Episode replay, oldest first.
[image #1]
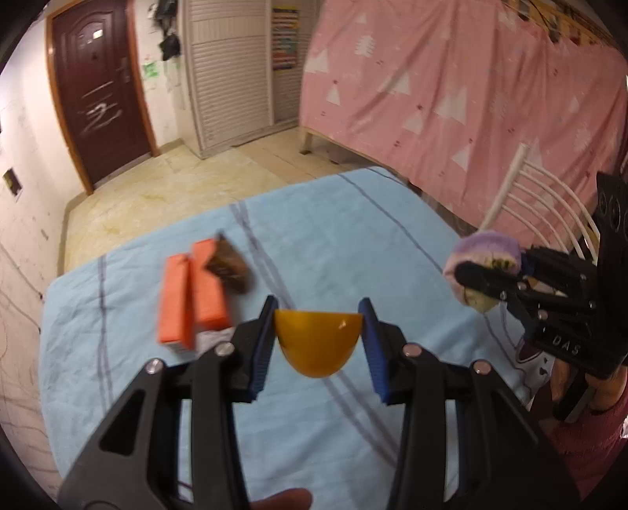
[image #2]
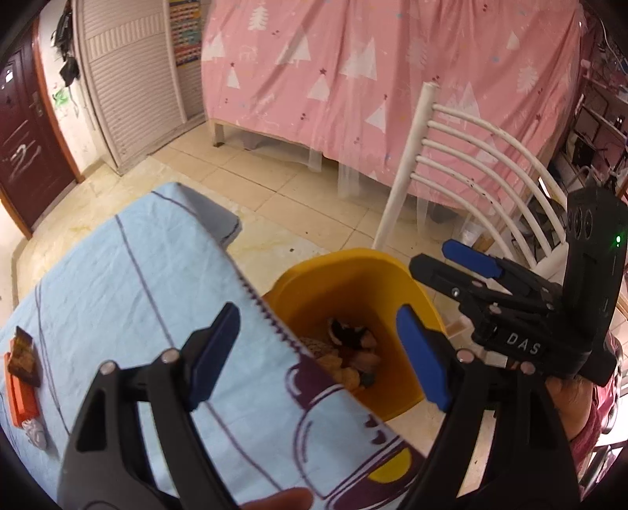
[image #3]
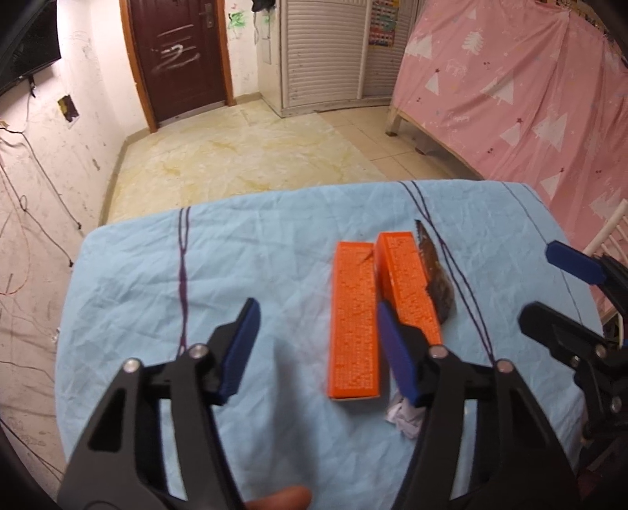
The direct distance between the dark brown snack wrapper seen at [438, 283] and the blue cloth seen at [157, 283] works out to 18.6 cm.
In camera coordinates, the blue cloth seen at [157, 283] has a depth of 14.7 cm.
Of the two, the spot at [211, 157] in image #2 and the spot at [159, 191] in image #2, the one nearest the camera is the spot at [159, 191] in image #2.
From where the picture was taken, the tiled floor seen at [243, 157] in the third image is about 146.9 cm away.
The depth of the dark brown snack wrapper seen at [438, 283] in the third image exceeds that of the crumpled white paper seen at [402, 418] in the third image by 2.7 cm.
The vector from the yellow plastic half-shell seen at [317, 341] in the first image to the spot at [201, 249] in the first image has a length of 17.5 cm.
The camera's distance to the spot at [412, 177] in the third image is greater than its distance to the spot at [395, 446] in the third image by 132.9 cm.
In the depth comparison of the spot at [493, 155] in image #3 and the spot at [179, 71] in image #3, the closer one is the spot at [493, 155] in image #3.
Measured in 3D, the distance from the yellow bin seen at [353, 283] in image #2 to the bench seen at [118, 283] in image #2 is 32.5 cm.
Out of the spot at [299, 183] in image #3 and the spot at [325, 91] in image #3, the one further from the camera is the spot at [325, 91] in image #3.
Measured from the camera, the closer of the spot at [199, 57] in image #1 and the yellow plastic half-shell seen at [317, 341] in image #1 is the yellow plastic half-shell seen at [317, 341] in image #1.
